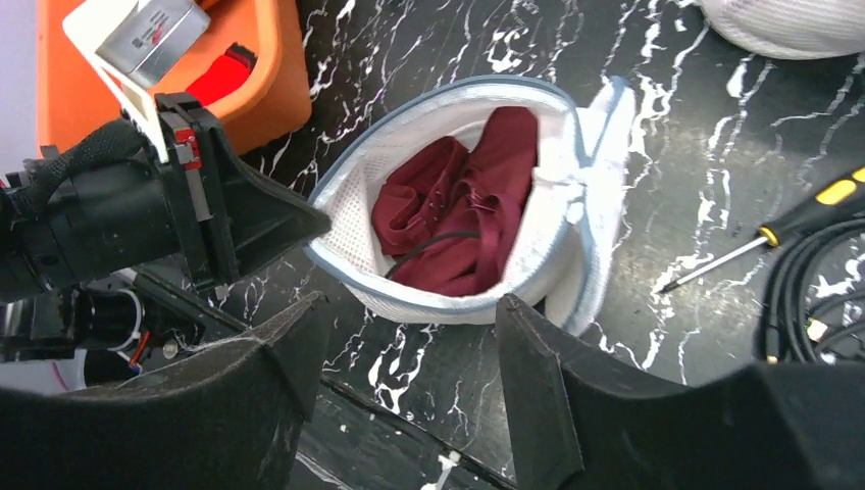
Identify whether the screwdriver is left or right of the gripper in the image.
Right.
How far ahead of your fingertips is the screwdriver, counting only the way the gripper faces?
About 11.2 cm.
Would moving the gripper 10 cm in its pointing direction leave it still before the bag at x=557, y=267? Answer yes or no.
No.
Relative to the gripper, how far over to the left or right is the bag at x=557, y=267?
7.8 cm right.
